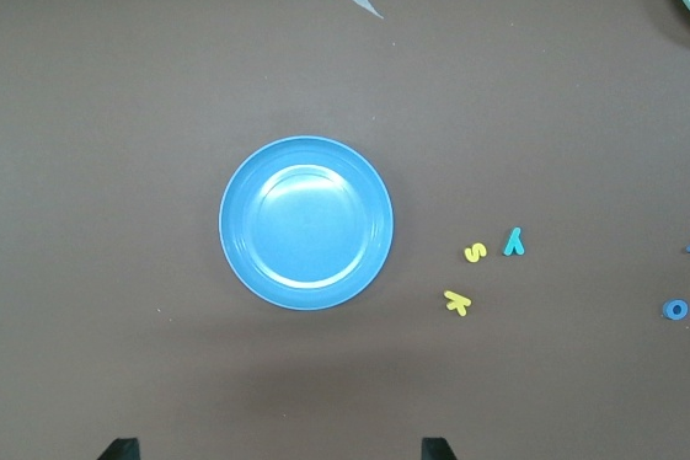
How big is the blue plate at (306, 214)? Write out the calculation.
Real size ≈ 19.7 cm
Edge pixels: (219, 223), (392, 223)
Apparent size = 392 - 219 = 173 px
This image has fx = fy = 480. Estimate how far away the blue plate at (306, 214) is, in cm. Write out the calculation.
Distance from the camera = focal length · real size / apparent size = 480 · 19.7 / 173 = 54.7 cm
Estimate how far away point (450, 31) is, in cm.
53.6
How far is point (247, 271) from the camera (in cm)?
55.5
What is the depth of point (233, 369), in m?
0.59
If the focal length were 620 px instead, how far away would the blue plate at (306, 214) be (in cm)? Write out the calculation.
Distance from the camera = focal length · real size / apparent size = 620 · 19.7 / 173 = 70.6 cm
